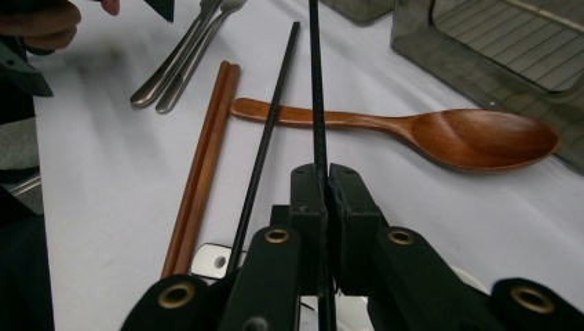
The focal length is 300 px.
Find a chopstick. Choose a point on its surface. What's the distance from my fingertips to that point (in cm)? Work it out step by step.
Where the fingertips would meet: pixel (315, 183), depth ≈ 11.2 cm
Chopstick: pixel (197, 188), depth ≈ 17.4 cm
Forward = object depth - fingertip depth = 17.4 - 11.2 = 6.2 cm
Right of the fingertips ≈ -6.3 cm
Down from the fingertips ≈ 0.7 cm
Total distance = √(forward² + right² + down²) = √(6.2² + (-6.3)² + 0.7²) = 8.9 cm
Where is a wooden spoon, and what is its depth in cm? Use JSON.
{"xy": [475, 139], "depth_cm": 16.2}
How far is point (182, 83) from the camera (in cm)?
23.7
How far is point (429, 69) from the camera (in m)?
0.198
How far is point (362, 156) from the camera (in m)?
0.174
